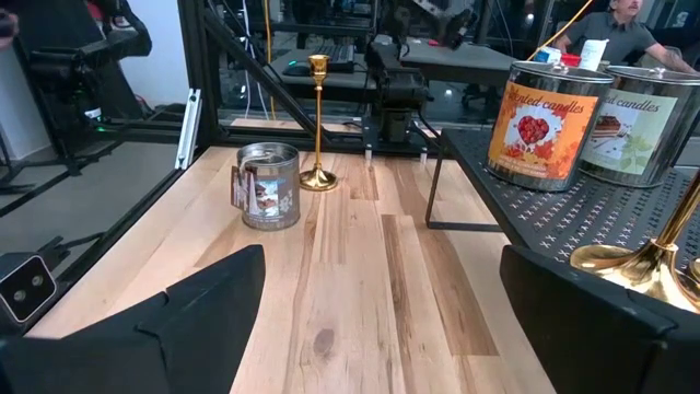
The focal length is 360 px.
| deeper object, point 354,60 vs the holder @ 318,122 | Point 354,60 |
| the holder @ 318,122 → the tin @ 268,186 length | 16 centimetres |
| the tin @ 268,186 observed depth | 42 centimetres |
| Euclidean point 501,308–point 127,303 | 36 centimetres |
| additional distance point 500,72 beyond point 593,206 | 81 centimetres |
| Distance (point 500,72, point 525,184) | 93 centimetres |
